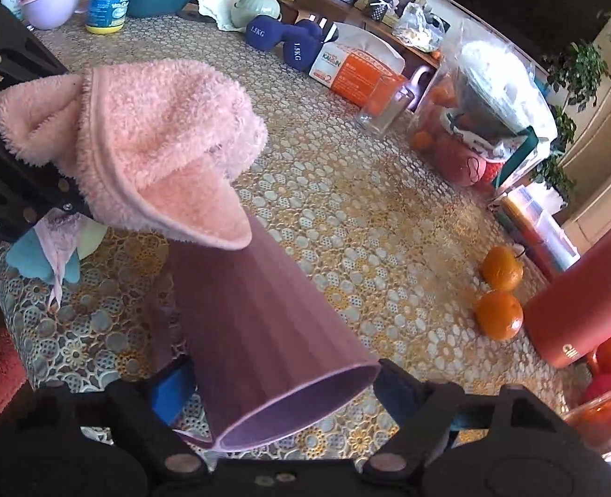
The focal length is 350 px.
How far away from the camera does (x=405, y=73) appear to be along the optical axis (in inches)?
62.58

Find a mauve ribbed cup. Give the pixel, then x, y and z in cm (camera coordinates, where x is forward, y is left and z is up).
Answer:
[257,318], at (11.1, 1.6, -2.3)

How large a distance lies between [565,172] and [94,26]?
6.147ft

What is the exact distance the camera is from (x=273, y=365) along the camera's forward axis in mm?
98

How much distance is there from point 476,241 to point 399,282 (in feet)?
0.61

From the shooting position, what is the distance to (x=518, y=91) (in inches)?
14.94

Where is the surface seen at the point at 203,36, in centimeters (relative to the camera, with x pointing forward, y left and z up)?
(48.3, 16.1, 35.7)

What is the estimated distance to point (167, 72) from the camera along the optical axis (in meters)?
0.13

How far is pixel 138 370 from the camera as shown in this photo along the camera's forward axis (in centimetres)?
16.0

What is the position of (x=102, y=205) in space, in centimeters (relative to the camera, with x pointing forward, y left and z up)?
(9.4, 6.2, 1.4)

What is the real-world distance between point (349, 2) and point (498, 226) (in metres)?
1.86

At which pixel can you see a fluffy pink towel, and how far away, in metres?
[163, 140], 0.112 metres

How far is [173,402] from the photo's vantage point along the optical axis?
0.10 metres

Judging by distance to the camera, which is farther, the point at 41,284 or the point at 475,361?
the point at 475,361

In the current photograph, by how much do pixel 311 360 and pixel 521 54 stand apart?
6.186ft

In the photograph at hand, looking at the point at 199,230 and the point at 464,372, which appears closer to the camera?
the point at 199,230

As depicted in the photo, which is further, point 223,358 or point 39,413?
point 223,358

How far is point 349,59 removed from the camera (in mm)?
465

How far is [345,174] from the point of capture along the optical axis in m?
0.36
